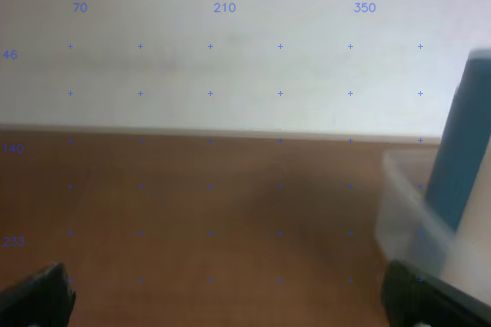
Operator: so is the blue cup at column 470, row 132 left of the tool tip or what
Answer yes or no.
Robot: No
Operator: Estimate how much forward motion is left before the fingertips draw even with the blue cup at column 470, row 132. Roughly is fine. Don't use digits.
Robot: Seventeen centimetres
